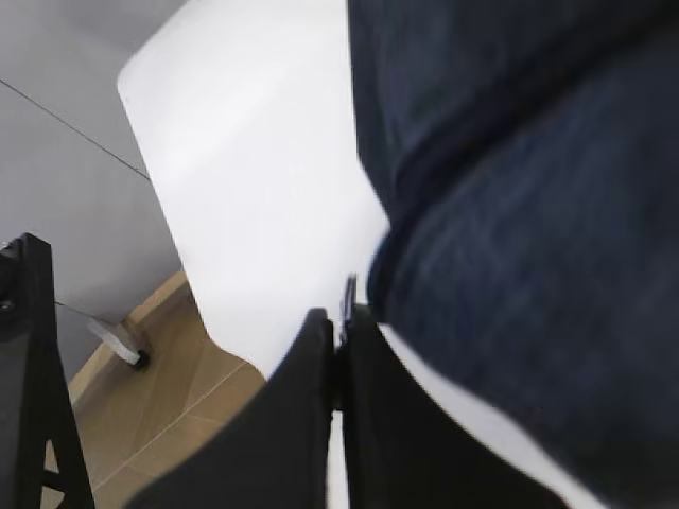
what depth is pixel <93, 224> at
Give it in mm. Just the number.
1268

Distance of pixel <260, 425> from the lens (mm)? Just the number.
74

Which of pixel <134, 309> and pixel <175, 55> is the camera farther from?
pixel <134, 309>

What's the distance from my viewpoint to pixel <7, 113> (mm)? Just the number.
1025

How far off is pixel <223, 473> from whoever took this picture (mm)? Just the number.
62

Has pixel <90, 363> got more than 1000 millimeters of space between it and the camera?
yes

